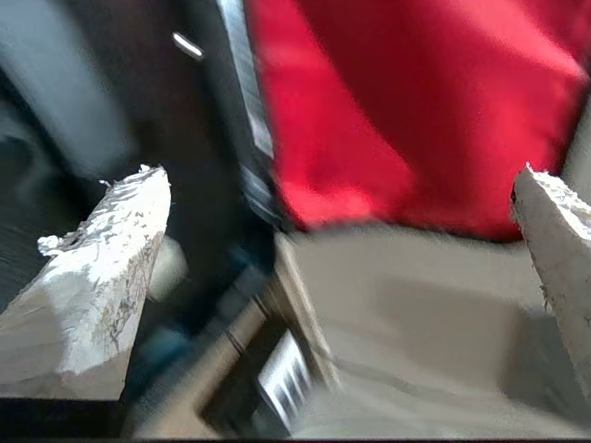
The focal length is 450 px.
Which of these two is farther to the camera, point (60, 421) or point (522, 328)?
point (522, 328)

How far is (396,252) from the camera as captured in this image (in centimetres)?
41.1

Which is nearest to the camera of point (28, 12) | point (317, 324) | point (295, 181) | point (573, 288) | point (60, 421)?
point (60, 421)

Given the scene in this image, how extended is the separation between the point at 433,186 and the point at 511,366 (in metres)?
0.261

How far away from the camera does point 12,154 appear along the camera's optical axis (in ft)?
0.591

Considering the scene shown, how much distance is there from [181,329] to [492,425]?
0.493 metres

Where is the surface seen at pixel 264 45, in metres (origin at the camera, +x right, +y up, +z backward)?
(-0.017, 0.097, -0.247)

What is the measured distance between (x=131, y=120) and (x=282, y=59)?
0.090m

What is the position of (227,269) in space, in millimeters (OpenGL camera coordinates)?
(-44, -31, -298)

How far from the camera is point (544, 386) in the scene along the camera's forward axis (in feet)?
1.411

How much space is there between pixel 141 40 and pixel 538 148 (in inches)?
8.08

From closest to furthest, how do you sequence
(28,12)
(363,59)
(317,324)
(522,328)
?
1. (28,12)
2. (363,59)
3. (522,328)
4. (317,324)

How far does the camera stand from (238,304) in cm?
29.7

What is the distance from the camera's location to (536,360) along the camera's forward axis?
1.336 feet

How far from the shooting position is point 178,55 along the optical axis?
0.225m

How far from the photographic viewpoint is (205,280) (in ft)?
0.942

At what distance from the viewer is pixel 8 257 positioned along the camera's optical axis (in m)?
0.188

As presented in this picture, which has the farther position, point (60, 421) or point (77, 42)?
point (77, 42)

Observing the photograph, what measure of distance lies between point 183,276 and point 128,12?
0.146 m

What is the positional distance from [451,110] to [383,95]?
38mm

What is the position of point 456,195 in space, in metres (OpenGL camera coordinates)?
(0.098, 0.016, -0.272)

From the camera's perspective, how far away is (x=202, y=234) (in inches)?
10.85

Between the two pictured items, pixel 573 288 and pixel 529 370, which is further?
pixel 529 370
